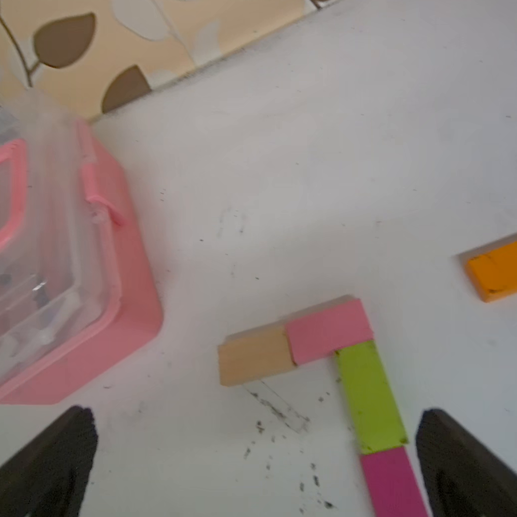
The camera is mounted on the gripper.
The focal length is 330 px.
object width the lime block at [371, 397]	0.030 metres
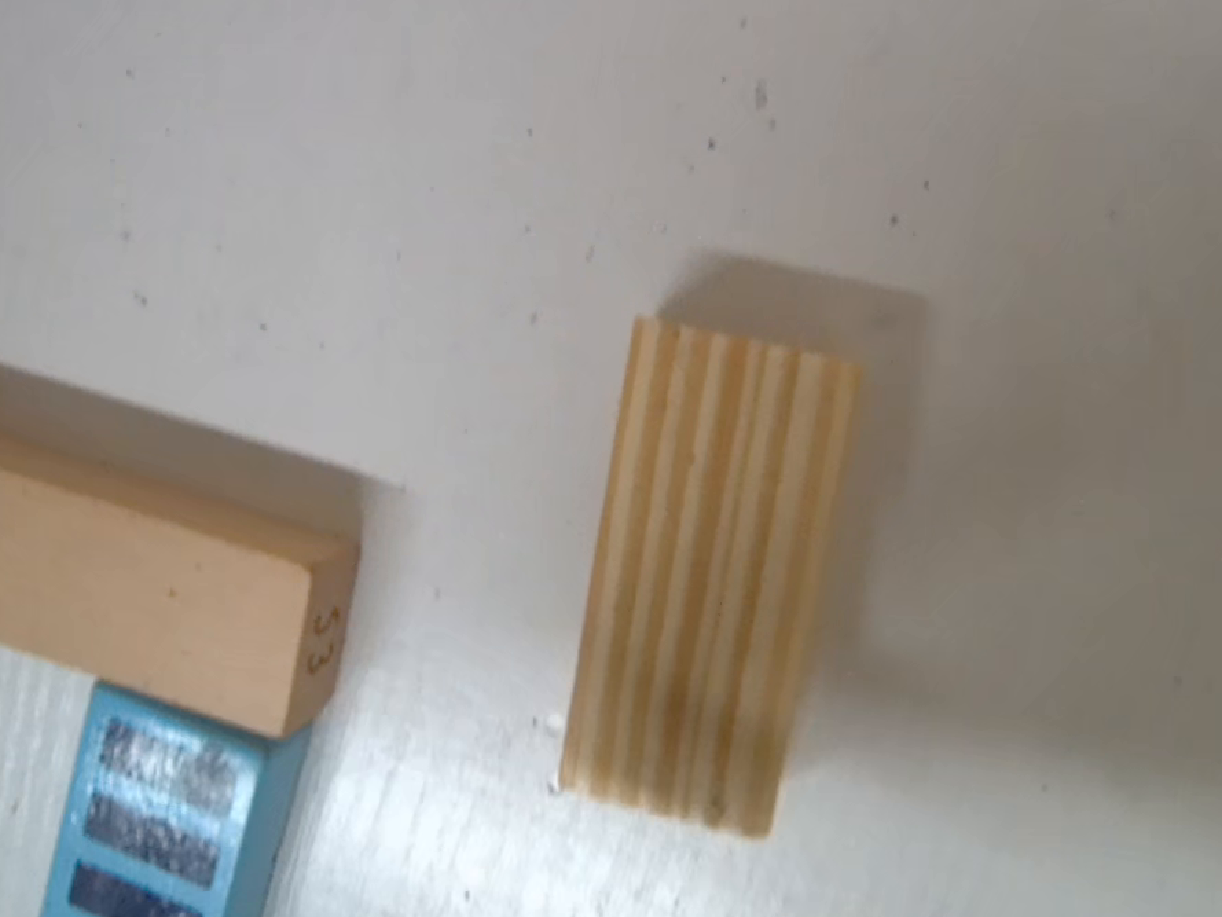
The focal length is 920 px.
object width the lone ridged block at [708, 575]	0.031 metres
